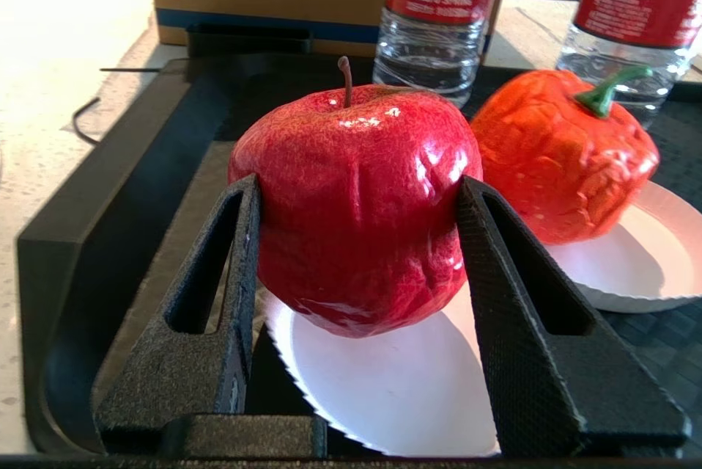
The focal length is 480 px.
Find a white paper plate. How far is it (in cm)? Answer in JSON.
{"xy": [656, 266], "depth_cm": 20.8}
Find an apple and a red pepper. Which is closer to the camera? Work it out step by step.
Apple: pixel (359, 154), depth ≈ 9.8 cm
Red pepper: pixel (568, 148), depth ≈ 17.9 cm
Compare the depths: 9.8 < 17.9
Answer: apple
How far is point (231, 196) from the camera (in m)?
0.10
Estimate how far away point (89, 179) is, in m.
0.20
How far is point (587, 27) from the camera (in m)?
0.27
